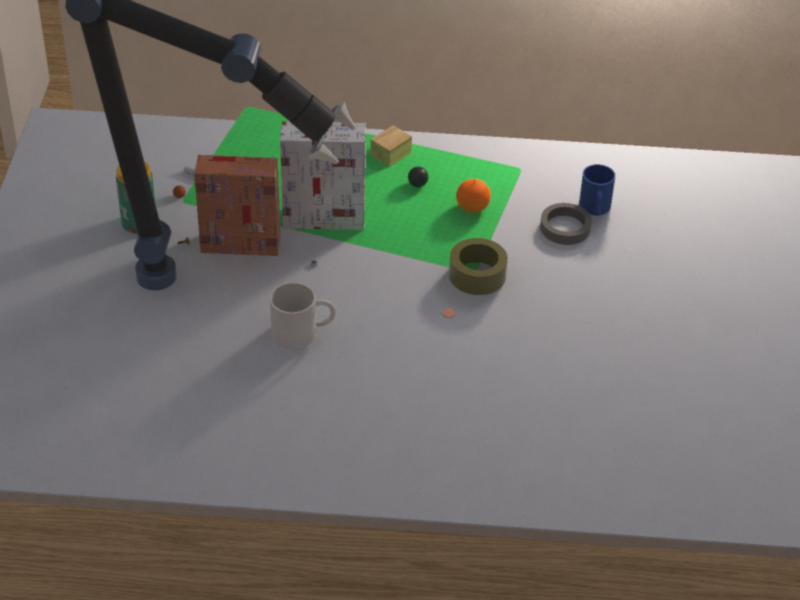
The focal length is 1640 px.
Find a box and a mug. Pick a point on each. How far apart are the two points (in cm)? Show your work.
Box: at (323, 182), depth ≈ 316.1 cm
Mug: at (597, 189), depth ≈ 324.8 cm
Gap across the image ≈ 54.0 cm
Depth gap = 324.8 - 316.1 = 8.7 cm
Total distance = sqrt(gap across the image^2 + depth gap^2) = sqrt(54.0^2 + 8.7^2) = 54.7 cm
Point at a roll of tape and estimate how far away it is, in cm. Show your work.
Position in the image: (478, 277)
Edge pixels: (449, 266), (506, 266)
Apparent size = 506 - 449 = 57 px
Physical size ≈ 10.8 cm
Depth = focal length * physical size / apparent size = 1640 * 10.8 / 57 = 310.7 cm
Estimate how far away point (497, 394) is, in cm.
293.0
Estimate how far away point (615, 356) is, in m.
3.01
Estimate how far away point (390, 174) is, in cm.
337.4
